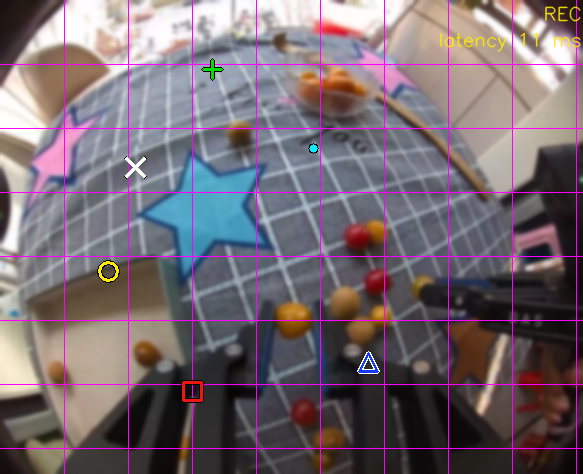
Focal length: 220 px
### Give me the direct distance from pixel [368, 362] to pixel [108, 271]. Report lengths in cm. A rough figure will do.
19

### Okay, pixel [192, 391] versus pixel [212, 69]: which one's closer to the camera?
pixel [192, 391]

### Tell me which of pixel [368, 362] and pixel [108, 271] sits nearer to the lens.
pixel [368, 362]

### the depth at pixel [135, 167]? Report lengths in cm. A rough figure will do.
19

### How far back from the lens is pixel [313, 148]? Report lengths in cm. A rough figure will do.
22

